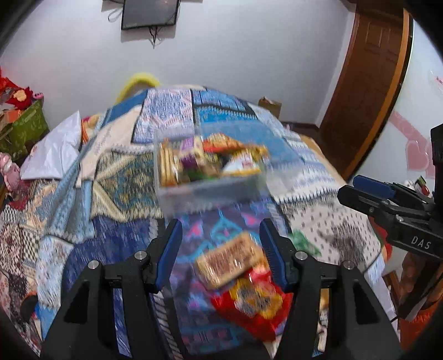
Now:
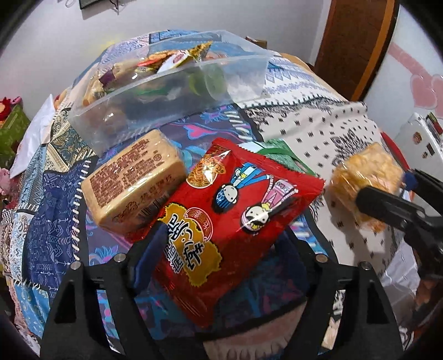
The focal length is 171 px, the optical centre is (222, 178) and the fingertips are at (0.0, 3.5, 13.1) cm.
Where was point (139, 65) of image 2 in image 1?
[206, 149]
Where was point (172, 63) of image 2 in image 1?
[241, 166]
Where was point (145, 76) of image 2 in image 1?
[217, 169]
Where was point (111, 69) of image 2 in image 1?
[194, 157]
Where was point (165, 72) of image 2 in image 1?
[238, 177]
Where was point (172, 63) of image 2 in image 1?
[242, 166]
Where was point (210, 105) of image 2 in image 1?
[255, 195]
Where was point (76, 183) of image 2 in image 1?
[146, 240]
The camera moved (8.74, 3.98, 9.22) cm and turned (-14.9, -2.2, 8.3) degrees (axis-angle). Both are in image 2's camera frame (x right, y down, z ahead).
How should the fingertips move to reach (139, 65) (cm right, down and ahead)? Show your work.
In image 1: (206, 149)
Lens distortion: too large to triangulate
Depth ≈ 17.7 cm
Right of the camera ≈ -11.5 cm
Down from the camera ≈ -15.8 cm
Offset = (right, down, depth) - fingertips = (-11.5, -15.8, 17.7) - (0.0, 3.5, 13.1) = (-11.5, -19.3, 4.6) cm
Between the fingers? no
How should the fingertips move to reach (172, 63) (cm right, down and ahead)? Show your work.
In image 1: (241, 166)
Lens distortion: too large to triangulate
Depth ≈ 15.3 cm
Right of the camera ≈ -5.5 cm
Down from the camera ≈ -12.9 cm
Offset = (right, down, depth) - fingertips = (-5.5, -12.9, 15.3) - (0.0, 3.5, 13.1) = (-5.5, -16.4, 2.2) cm
Between the fingers? no
